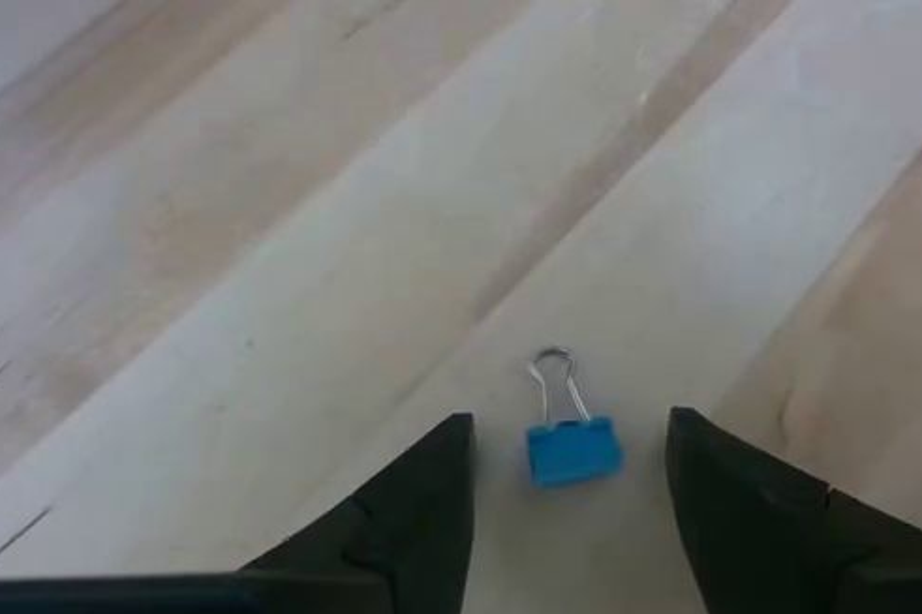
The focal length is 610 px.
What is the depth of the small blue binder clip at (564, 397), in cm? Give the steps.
Actual span ≈ 2.3 cm
Endpoints: (556, 345), (579, 481)
Span in the image = √((579 − 556)² + (481 − 345)²) = 138 px
Distance = focal length × actual span / span in the image = 610 × 2.3 / 138 = 10.2 cm
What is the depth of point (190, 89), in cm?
12.6
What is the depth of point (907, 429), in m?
0.100
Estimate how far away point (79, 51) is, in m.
0.130
